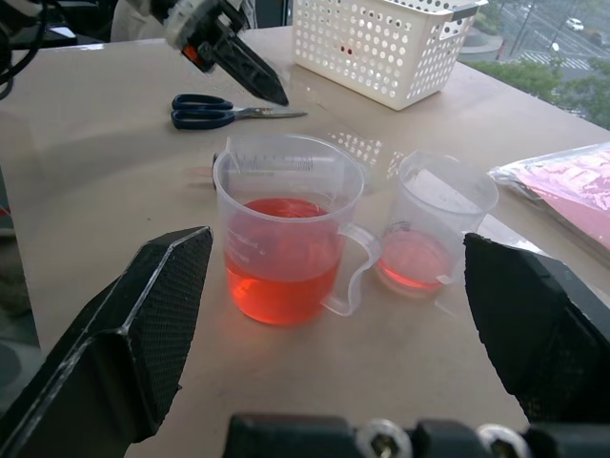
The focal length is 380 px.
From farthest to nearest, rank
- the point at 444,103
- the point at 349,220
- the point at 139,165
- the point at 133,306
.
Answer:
the point at 444,103 > the point at 139,165 > the point at 349,220 > the point at 133,306

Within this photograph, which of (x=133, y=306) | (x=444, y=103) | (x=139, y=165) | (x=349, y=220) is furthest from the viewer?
(x=444, y=103)

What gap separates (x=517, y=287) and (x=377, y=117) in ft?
1.469

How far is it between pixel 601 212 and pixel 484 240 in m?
0.362

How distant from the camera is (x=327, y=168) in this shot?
247mm

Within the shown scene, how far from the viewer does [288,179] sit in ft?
0.846

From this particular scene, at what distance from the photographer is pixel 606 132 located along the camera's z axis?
509 millimetres

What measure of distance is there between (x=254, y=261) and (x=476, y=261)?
5.35 inches

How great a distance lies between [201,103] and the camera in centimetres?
43.4

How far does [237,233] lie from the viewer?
0.669 feet

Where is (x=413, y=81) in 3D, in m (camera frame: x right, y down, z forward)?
(0.146, -0.190, 0.481)

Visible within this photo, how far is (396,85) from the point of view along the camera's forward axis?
491 mm

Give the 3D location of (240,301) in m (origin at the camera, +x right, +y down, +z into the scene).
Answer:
(-0.037, 0.046, 0.238)

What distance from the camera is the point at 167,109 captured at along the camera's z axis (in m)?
0.438

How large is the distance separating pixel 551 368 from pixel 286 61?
2.035 feet

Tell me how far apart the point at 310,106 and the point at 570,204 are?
0.318 metres

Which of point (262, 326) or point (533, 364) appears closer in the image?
point (533, 364)

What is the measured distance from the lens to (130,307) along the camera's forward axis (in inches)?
2.42

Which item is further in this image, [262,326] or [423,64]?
[423,64]

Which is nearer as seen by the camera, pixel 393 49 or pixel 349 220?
pixel 349 220

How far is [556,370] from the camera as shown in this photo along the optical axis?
6.5cm

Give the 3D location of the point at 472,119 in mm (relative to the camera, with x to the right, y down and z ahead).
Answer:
(236, -150, 512)

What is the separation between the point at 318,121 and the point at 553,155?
27.5 centimetres
